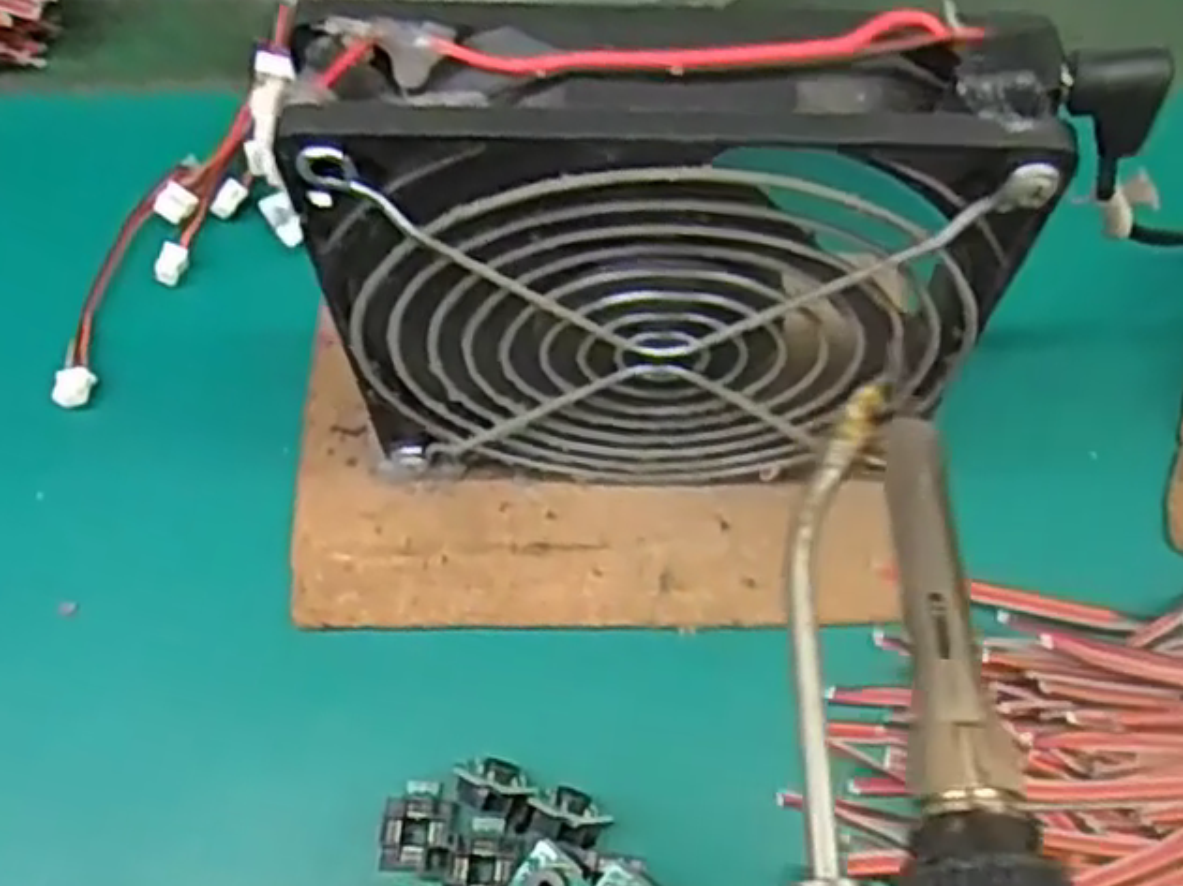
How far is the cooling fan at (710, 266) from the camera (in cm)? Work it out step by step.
Edge pixels: (277, 156), (1073, 176)
True span ≈ 15.1 cm
Apparent span = √((1073 − 277)² + (176 − 156)²) = 796 px
Focal length ≈ 1210 px
Depth = focal length × true span / apparent span = 1210 × 15.1 / 796 = 23.0 cm
